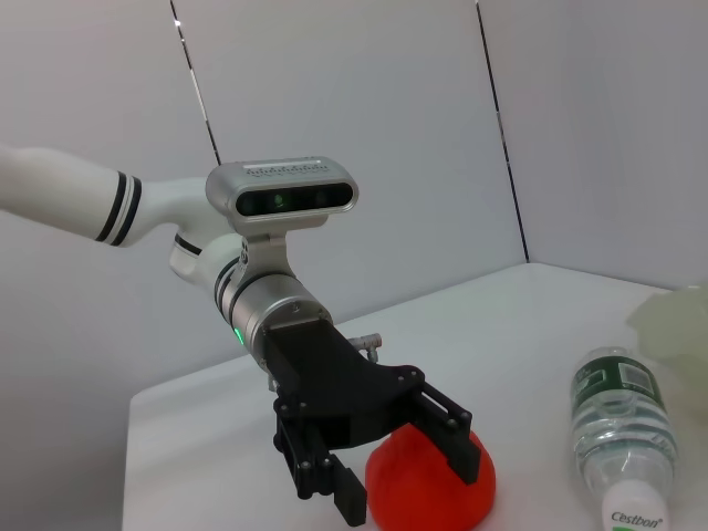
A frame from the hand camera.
The estimated depth of the orange at pixel (443, 499) from the camera is sixteen inches.
The estimated distance from the orange at pixel (443, 499) to the point at (480, 267) is twenty-four inches.
The camera is separated from the point at (12, 111) by thirty-one inches.
The camera sees the point at (386, 236) at a depth of thirty-seven inches.
The distance from the camera to the point at (649, 63) is twenty-seven inches.
Between the point at (383, 20) and the point at (649, 63), the distance is fourteen inches.
Relative to the camera, the point at (480, 267) sits at a depth of thirty-nine inches.
